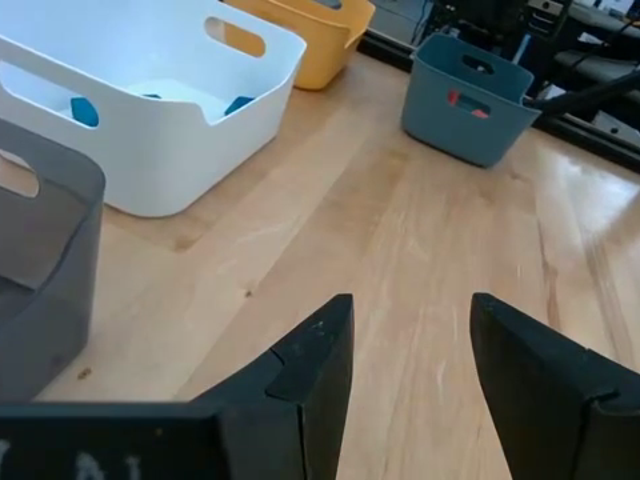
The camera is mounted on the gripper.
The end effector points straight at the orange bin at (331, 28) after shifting 0.049 meters left and 0.111 meters up.
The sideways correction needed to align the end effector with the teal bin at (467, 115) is 0.088 meters right.
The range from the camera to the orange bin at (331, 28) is 0.431 meters.
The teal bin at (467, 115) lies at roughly 0.437 meters from the camera.
